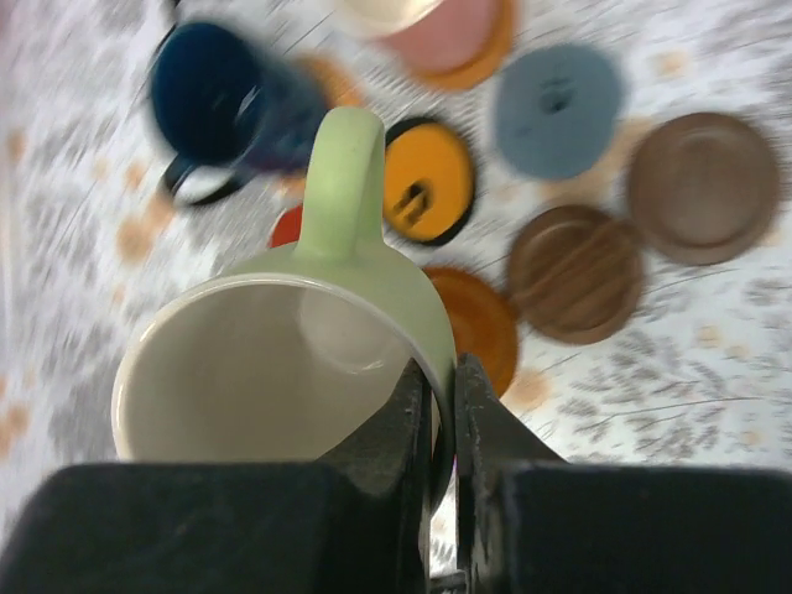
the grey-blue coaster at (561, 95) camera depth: 33.9 cm
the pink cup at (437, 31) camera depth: 27.4 cm
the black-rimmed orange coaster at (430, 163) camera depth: 36.8 cm
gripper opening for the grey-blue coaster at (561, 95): 7.7 cm
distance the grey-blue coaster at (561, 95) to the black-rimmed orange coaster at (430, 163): 9.6 cm
